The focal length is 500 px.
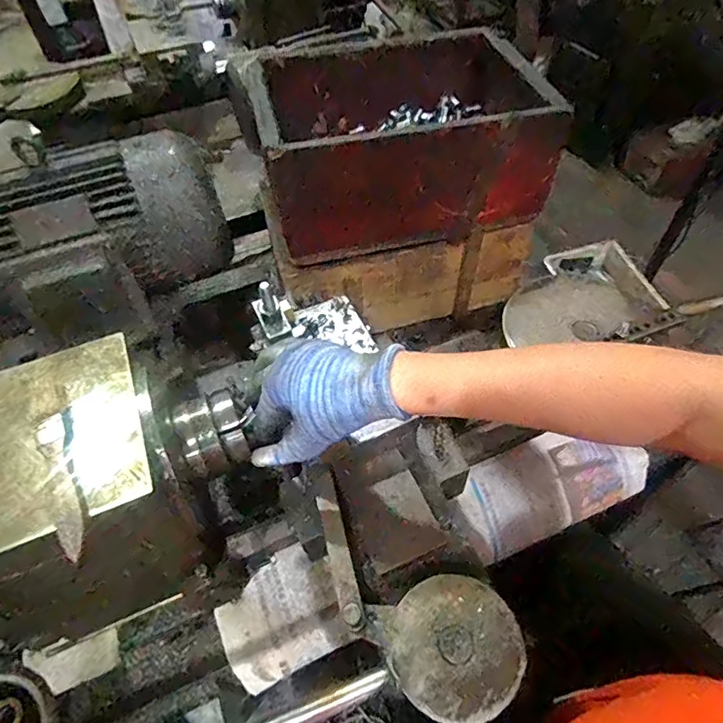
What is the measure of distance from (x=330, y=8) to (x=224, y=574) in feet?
3.692

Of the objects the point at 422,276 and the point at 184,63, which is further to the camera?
the point at 184,63

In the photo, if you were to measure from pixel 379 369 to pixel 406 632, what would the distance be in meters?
0.210

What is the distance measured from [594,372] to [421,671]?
255 mm

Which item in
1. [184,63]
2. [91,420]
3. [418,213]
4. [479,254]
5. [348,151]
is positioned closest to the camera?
[91,420]

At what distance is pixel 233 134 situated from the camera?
3.747 ft

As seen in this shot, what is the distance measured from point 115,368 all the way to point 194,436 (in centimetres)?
8.2

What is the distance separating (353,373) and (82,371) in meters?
0.216

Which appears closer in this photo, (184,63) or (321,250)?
(321,250)

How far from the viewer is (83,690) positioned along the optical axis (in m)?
0.515

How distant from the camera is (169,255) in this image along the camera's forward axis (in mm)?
638

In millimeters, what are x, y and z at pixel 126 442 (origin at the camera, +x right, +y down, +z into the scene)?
(-168, 58, 360)

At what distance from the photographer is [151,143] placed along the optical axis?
61.2 cm

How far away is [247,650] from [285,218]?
485 millimetres

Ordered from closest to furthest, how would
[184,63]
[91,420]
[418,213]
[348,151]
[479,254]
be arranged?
[91,420], [348,151], [418,213], [479,254], [184,63]

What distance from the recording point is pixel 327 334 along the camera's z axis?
54.7 cm

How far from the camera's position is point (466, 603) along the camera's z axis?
0.402 meters

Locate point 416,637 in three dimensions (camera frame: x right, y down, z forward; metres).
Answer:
(0.043, 0.215, 0.394)

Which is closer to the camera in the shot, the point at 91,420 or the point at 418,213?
the point at 91,420

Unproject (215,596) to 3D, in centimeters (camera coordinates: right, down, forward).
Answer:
(-14.0, 22.5, 48.2)

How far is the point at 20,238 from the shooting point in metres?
0.564

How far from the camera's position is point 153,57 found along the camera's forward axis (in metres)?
1.010

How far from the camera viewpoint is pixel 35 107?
42.15 inches
